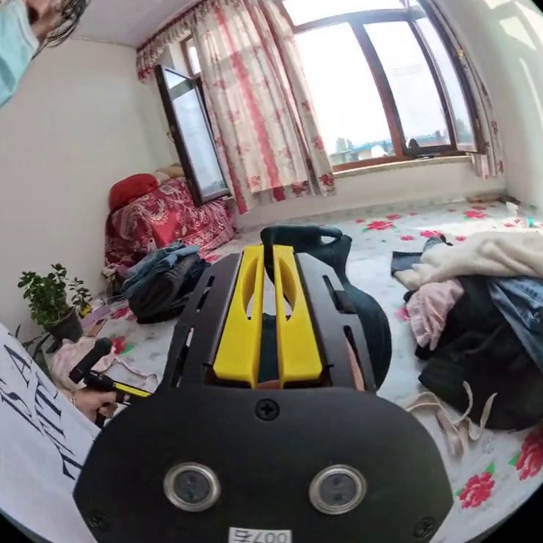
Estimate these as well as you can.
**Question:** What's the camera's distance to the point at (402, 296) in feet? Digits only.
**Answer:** 2.8

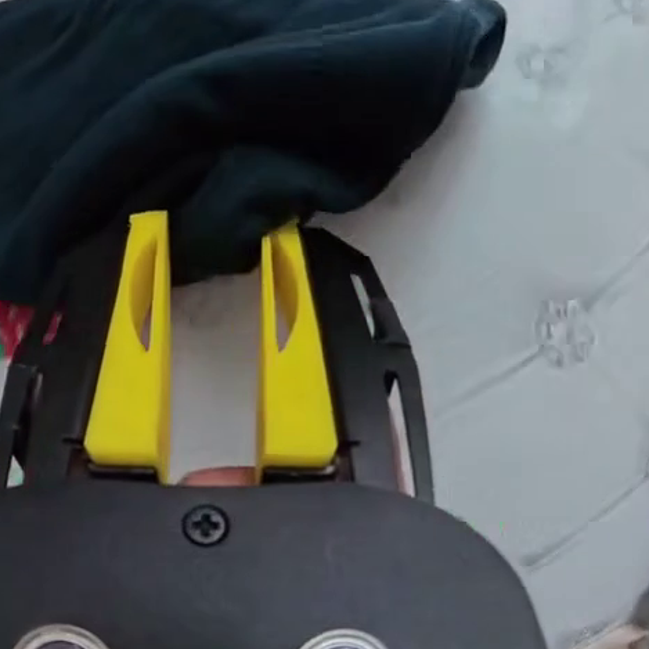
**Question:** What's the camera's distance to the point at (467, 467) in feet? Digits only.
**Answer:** 0.9

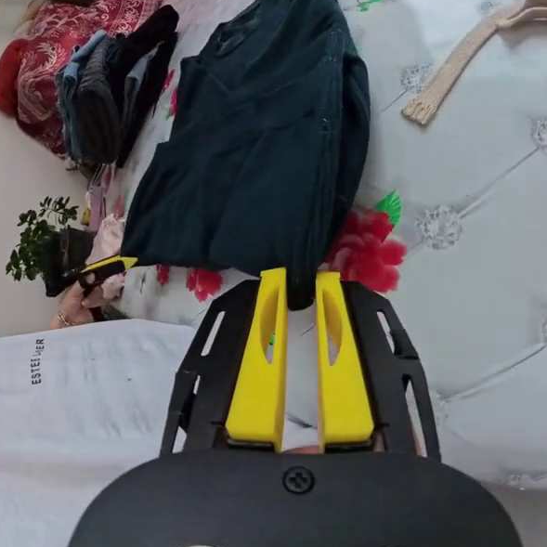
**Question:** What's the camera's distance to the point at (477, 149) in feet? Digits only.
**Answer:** 0.6

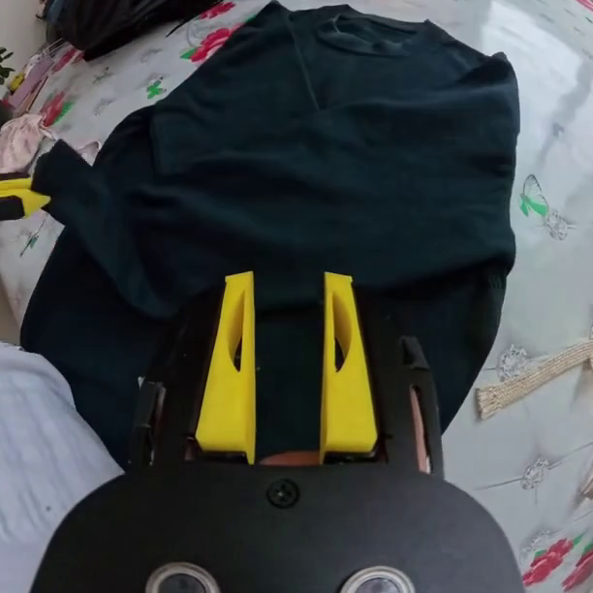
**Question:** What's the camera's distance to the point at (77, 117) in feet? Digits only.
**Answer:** 1.4

